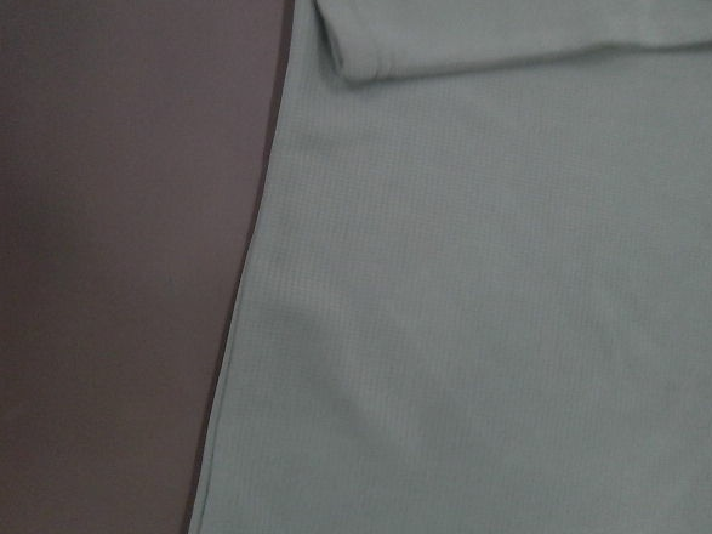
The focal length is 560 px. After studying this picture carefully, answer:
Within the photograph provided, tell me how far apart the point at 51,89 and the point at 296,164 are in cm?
9.8

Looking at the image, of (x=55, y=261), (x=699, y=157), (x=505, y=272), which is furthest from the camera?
(x=699, y=157)

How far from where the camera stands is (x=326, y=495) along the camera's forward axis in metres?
0.22

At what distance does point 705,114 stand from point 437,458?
201mm

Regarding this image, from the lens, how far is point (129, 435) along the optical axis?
21.1cm

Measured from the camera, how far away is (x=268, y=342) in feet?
0.73

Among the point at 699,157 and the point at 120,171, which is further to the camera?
the point at 699,157

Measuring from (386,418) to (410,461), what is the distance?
0.067 ft

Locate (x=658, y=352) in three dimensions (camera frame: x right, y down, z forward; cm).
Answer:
(13.3, 3.8, 25.0)

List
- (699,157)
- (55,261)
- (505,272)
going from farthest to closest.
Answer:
(699,157)
(505,272)
(55,261)

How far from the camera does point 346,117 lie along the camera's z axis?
9.17 inches

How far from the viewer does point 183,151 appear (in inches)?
8.78

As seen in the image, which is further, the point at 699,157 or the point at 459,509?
the point at 699,157

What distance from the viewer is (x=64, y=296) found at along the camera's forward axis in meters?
0.21

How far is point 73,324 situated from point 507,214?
0.18m

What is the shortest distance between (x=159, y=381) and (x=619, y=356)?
0.632ft

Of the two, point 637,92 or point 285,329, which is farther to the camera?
point 637,92

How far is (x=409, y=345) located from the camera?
23.2 centimetres

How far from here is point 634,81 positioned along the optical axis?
26.0 centimetres

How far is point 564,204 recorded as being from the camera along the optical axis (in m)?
0.25

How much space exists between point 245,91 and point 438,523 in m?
0.19

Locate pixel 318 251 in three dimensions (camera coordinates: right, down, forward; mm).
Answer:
(-15, -6, 228)

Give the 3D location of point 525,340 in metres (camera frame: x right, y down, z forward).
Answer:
(0.072, 0.031, 0.241)
